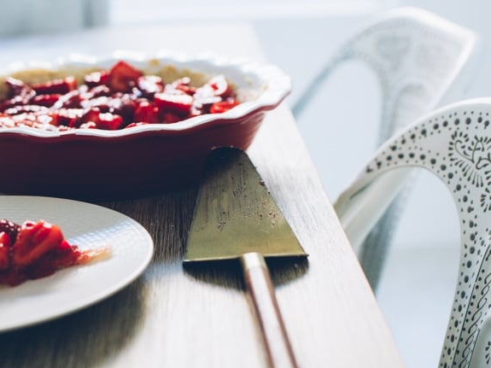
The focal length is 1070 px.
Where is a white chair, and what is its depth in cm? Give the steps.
Location: (405, 84)
Endpoints: (371, 284), (420, 10)
Size in pixels = sqrt((420 - 371)^2 + (284 - 10)^2) = 278 px
Physical size ≈ 30.1 cm
Distance = focal length * physical size / size in pixels = 1070 * 30.1 / 278 = 115.9 cm
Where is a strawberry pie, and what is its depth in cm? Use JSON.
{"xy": [102, 102], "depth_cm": 86.0}
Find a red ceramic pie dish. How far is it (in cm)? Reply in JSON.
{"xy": [107, 148], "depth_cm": 77.7}
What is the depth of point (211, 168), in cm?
78.6
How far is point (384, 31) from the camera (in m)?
1.205
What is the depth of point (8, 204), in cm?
75.2
